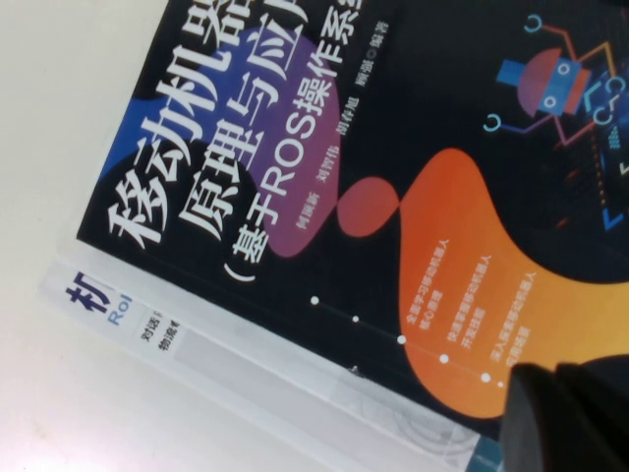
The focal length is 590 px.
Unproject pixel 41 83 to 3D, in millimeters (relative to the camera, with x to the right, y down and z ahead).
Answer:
(-157, -97, 348)

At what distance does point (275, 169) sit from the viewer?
24.6cm

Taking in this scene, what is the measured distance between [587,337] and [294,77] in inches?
5.90

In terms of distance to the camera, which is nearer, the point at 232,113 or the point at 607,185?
the point at 607,185

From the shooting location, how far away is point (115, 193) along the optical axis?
0.272m

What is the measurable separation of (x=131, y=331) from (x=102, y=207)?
61 mm

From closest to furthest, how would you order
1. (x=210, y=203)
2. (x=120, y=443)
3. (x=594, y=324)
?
(x=594, y=324) < (x=210, y=203) < (x=120, y=443)

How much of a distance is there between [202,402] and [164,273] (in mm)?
63

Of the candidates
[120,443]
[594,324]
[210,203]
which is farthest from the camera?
[120,443]

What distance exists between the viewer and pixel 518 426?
0.108 meters

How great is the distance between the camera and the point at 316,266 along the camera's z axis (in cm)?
23.5

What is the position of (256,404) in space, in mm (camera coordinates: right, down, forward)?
(-25, 68, 264)

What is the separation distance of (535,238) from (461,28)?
3.33 inches

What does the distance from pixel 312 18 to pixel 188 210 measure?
3.78 inches

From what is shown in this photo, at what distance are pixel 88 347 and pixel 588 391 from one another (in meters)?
0.257

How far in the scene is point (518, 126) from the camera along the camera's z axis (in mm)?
217

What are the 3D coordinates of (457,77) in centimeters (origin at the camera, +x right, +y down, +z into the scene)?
(5.5, -6.5, 22.6)

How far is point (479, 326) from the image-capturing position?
0.702ft

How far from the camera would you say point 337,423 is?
25.2 centimetres

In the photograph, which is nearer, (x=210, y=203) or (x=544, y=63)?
(x=544, y=63)

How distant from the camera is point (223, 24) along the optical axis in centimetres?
26.3

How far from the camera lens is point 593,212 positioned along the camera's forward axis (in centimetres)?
20.7

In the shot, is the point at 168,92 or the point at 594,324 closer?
the point at 594,324
